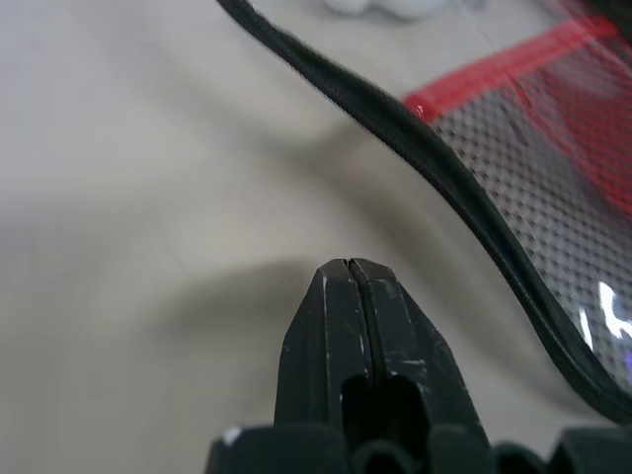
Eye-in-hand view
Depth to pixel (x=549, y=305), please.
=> 10.5 centimeters
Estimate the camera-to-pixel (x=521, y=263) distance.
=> 10.7 centimeters
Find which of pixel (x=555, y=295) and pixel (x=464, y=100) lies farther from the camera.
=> Pixel (x=464, y=100)
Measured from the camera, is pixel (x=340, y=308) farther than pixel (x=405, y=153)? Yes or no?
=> No
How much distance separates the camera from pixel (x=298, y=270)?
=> 12.5 centimeters
